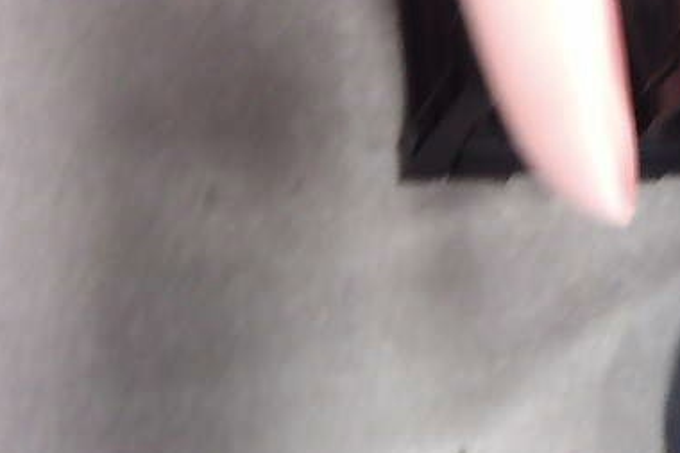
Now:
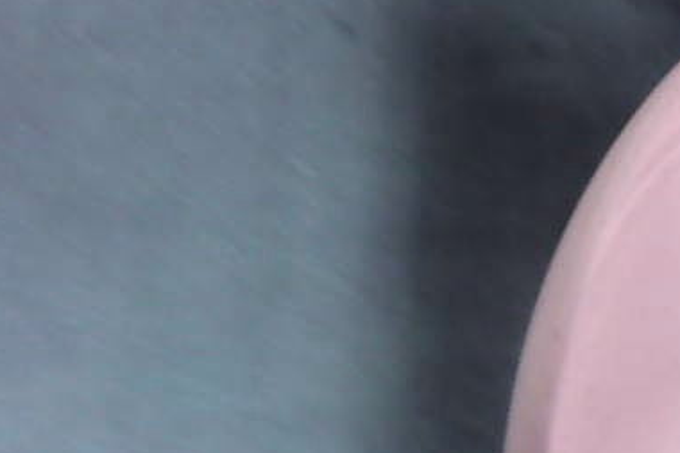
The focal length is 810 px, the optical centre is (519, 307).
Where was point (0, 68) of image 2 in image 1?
out of view
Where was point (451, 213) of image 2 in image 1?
[121, 398]
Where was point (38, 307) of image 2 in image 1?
out of view
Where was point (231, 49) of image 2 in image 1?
out of view
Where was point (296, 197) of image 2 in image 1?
out of view
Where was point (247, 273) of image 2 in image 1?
out of view
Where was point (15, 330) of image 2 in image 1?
out of view
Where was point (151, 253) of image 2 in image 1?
out of view
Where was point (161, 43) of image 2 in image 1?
out of view
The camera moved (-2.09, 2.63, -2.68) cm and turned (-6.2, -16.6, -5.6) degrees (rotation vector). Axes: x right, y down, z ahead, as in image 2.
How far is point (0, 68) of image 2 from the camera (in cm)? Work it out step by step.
Match in image 1: out of view, so can't triangulate
Estimated depth ≈ 29.5 cm
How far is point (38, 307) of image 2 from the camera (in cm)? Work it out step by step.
Match in image 1: out of view, so can't triangulate
Estimated depth ≈ 29.1 cm
